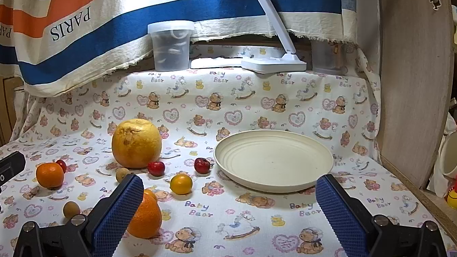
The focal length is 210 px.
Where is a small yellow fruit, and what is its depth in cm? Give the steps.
Position in the image: (181, 184)
Endpoints: (181, 172), (181, 195)
Span in pixels = 195 - 172 = 23 px
Actual span ≈ 3.0 cm
Distance from the camera = focal length × actual span / span in pixels = 210 × 3.0 / 23 = 27.4 cm
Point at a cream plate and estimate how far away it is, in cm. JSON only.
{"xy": [273, 159], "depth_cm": 34.1}
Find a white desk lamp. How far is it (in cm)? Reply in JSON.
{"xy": [266, 63], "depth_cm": 37.9}
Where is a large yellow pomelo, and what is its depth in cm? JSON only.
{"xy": [136, 143], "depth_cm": 29.1}
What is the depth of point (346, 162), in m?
0.384
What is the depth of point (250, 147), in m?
0.384
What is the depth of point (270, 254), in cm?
16.5
